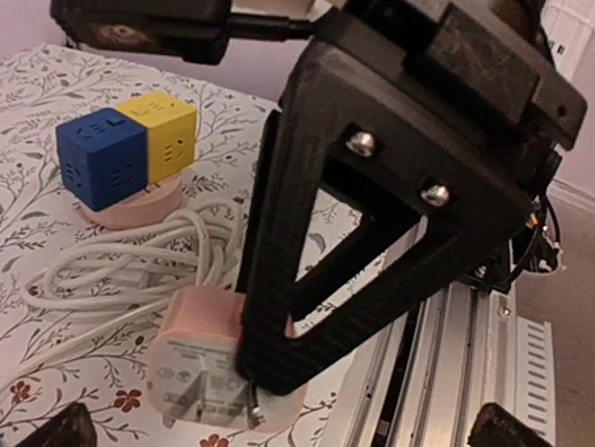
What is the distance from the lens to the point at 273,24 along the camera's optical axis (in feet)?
0.405

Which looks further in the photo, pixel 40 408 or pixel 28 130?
pixel 28 130

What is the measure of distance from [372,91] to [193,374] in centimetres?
8.0

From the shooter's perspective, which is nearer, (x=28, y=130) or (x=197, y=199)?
(x=197, y=199)

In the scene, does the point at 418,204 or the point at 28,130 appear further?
the point at 28,130

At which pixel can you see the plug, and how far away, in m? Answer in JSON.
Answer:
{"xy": [202, 364], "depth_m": 0.107}

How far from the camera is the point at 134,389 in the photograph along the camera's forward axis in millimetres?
264

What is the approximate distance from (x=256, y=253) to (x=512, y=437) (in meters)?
0.070

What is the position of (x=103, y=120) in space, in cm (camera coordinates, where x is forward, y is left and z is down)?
(34.8, 16.4, -8.7)

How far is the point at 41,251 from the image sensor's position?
33.6 cm

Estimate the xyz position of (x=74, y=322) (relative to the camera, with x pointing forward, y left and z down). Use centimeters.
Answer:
(29.2, 16.1, 7.3)

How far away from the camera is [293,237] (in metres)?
0.101

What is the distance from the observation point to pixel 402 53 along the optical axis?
92 millimetres

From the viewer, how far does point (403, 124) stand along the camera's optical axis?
0.091 metres

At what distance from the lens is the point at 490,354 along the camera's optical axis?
333 millimetres

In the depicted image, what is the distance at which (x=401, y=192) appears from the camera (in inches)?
4.13

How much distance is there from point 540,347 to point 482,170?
1.090ft

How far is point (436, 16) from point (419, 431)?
27.2cm
